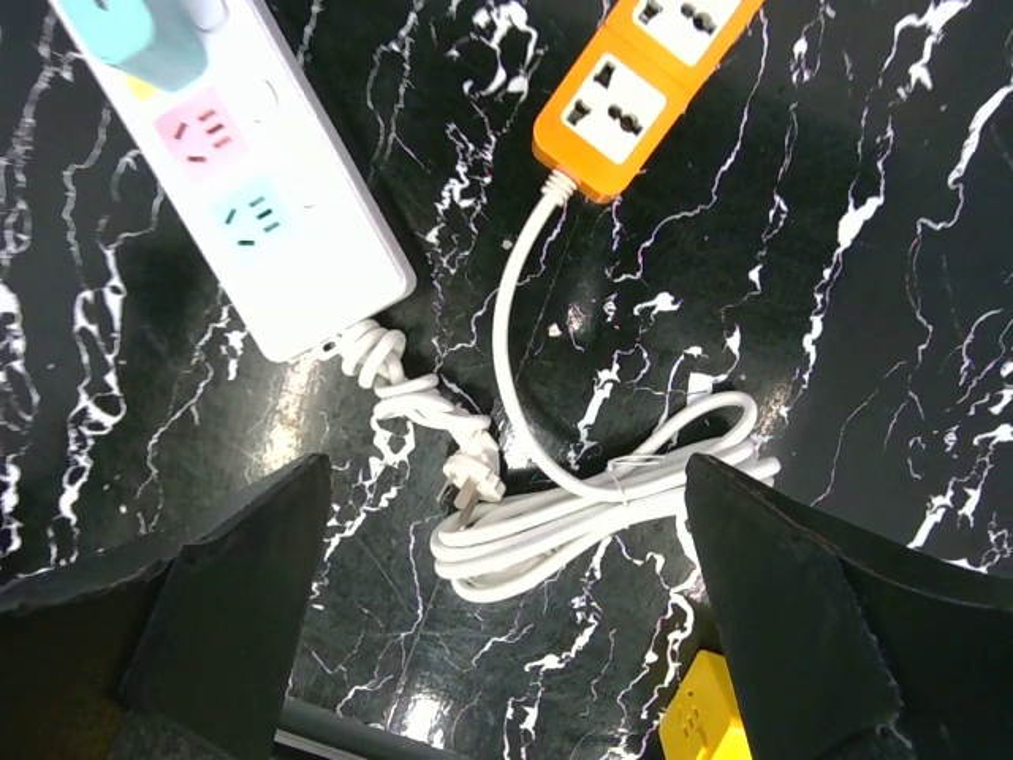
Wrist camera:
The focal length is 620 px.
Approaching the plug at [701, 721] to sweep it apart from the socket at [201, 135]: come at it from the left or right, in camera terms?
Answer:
left
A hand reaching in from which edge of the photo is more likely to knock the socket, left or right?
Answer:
left
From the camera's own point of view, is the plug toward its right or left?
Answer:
right
